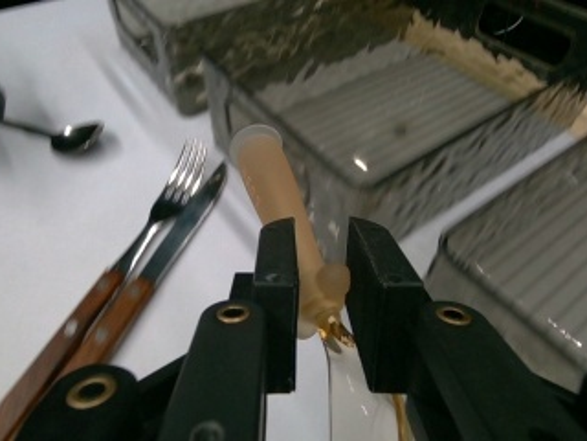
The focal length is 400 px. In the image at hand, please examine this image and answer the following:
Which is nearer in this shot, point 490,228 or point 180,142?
point 490,228

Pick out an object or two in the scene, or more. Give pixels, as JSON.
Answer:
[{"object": "tan-handled utensil", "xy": [268, 173]}]

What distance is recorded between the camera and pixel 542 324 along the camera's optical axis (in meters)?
0.218

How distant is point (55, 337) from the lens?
0.634ft

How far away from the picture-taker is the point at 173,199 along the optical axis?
26.2 centimetres

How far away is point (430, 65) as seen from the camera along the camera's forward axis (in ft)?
1.254

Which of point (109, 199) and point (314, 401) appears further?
point (109, 199)

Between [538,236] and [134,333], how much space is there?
0.249m

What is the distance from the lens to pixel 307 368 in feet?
0.653

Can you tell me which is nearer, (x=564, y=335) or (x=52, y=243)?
(x=564, y=335)

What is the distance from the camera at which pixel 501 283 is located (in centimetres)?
23.3

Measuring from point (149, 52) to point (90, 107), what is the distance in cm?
6.9

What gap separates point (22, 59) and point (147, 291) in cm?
30.8

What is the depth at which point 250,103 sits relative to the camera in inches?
8.48

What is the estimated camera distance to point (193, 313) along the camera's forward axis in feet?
0.703

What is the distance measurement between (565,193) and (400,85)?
0.158 meters

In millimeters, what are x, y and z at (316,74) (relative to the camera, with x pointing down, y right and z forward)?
(-121, 19, 332)

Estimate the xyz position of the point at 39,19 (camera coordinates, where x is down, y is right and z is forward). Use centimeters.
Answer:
(-21.9, -27.7, 42.1)
